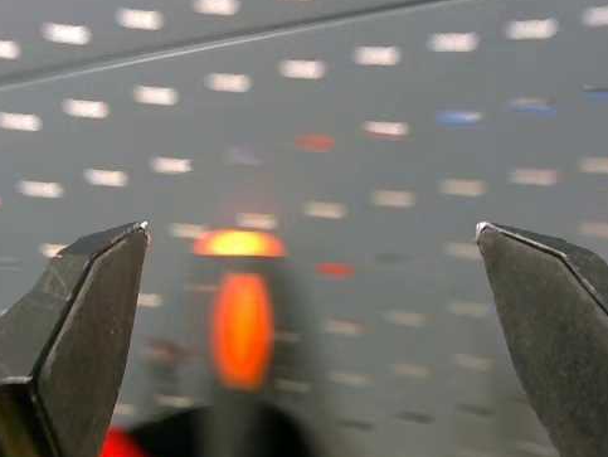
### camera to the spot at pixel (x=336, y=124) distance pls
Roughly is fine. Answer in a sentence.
From the viewpoint of this photo, the spot at pixel (x=336, y=124) is 17 cm away.

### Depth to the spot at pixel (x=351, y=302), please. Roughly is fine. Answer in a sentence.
Judging by eye, the spot at pixel (x=351, y=302) is 19 cm from the camera.

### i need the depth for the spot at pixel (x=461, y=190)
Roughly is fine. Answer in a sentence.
From where the picture was taken, the spot at pixel (x=461, y=190) is about 18 cm away.

